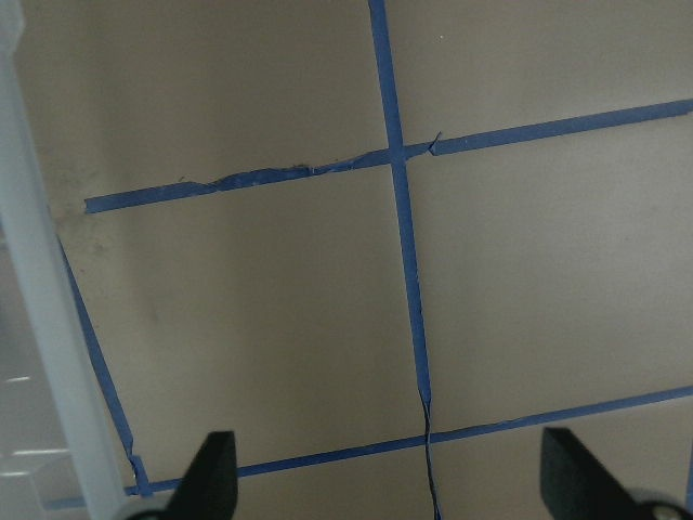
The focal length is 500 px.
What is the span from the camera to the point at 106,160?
0.324 meters

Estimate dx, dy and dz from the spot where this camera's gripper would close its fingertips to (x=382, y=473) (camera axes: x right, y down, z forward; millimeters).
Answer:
(15, 126, 269)

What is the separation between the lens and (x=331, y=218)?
350mm

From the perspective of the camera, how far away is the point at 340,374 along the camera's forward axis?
0.392m

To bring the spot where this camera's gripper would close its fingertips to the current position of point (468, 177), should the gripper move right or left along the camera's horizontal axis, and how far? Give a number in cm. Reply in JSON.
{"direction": "right", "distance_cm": 6.9}

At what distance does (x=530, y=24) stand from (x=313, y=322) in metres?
0.250

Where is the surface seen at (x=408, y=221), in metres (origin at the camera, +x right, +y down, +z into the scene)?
(0.039, -0.025, 0.355)

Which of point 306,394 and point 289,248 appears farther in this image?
point 306,394

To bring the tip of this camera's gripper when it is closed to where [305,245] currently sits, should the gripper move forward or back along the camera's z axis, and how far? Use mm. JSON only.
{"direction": "forward", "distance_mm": 195}

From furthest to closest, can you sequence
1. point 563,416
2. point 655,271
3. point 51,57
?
point 563,416, point 655,271, point 51,57

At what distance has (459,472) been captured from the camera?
0.436m

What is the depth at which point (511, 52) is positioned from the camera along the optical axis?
32.3 centimetres

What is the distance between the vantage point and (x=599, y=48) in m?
0.326

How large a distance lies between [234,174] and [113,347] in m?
0.160

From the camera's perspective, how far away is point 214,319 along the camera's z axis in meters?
0.368

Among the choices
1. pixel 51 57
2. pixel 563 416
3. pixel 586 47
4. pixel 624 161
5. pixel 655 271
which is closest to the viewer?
pixel 51 57

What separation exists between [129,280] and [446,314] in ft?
0.764

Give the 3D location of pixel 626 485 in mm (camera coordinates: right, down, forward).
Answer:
(252, 211, 459)

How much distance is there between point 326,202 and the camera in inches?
13.60

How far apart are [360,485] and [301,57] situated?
0.345 metres

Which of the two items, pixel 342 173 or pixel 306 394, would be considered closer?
pixel 342 173

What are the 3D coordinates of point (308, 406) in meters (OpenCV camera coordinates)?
(-0.036, 0.120, 0.400)

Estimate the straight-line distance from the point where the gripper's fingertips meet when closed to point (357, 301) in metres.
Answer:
0.215

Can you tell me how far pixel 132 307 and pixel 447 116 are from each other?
258 mm

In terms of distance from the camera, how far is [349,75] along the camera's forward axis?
31.9 cm

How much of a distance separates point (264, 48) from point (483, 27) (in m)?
0.138

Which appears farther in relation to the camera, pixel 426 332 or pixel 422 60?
pixel 426 332
